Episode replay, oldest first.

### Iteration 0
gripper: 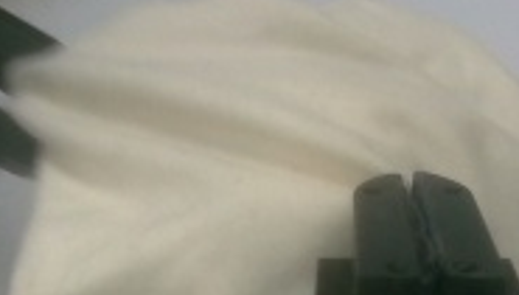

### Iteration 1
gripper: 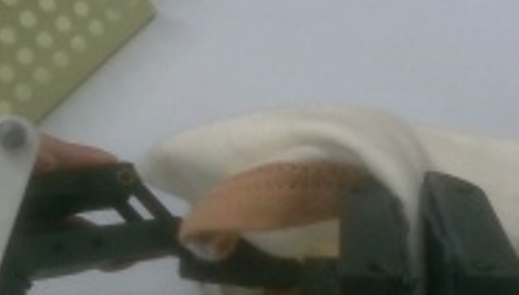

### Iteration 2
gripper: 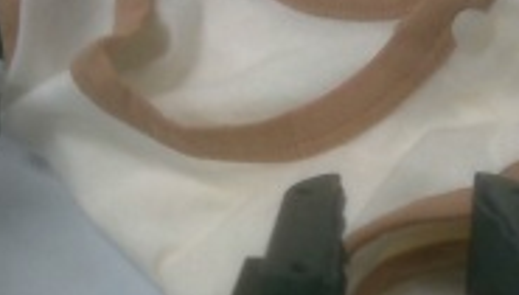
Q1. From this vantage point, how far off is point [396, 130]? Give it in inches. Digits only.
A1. 5.3

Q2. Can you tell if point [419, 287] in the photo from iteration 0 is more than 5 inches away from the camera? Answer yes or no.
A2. No

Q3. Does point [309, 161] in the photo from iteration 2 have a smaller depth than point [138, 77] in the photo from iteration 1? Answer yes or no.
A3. Yes

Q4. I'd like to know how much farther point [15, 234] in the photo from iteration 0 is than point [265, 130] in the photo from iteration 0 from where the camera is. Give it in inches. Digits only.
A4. 4.3

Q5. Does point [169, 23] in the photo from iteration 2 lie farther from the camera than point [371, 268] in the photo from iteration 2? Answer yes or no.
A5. Yes

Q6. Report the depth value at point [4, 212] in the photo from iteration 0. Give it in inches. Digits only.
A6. 9.9

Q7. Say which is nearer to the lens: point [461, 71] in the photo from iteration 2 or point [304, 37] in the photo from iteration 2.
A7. point [461, 71] in the photo from iteration 2

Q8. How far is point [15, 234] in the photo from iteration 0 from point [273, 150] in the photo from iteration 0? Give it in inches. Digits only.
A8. 5.8

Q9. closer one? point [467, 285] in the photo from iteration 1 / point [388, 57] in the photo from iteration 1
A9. point [467, 285] in the photo from iteration 1

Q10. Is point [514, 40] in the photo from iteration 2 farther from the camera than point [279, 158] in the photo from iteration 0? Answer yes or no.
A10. No

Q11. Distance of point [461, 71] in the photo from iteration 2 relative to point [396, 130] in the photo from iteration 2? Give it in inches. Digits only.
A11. 0.8

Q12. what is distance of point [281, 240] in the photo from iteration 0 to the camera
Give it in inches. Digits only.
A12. 4.6

